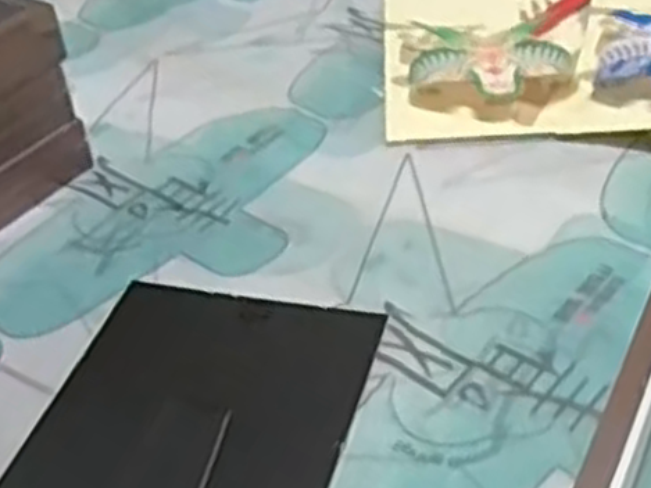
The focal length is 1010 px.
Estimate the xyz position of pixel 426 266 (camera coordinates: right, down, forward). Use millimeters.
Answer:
(65, 14, 649)

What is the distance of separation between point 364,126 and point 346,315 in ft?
0.694

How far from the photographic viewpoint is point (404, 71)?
0.832m

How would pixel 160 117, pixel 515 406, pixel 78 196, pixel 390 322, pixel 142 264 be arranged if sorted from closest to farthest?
1. pixel 515 406
2. pixel 390 322
3. pixel 142 264
4. pixel 78 196
5. pixel 160 117

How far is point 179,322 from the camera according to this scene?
2.054 feet

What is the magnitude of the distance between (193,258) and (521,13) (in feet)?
1.365

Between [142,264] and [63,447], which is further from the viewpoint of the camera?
[142,264]

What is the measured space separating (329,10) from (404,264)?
39.3 cm

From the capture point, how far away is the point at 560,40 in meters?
0.854

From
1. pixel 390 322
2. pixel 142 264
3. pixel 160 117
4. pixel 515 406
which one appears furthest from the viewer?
pixel 160 117

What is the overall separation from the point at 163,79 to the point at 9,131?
7.83 inches

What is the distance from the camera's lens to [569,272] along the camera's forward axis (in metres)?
0.631

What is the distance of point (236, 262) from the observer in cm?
68.1

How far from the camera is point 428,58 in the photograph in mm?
828

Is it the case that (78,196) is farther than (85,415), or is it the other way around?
(78,196)

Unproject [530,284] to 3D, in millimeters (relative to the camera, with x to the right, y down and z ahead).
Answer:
(128, 25, 627)

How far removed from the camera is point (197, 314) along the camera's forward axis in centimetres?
62.9

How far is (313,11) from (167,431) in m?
0.519

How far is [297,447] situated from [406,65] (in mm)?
397

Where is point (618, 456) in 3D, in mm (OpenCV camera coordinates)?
(135, 98, 471)

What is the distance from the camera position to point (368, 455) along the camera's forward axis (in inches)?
21.26

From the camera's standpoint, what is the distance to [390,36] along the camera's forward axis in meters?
0.889

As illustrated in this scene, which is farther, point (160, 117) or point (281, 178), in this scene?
point (160, 117)
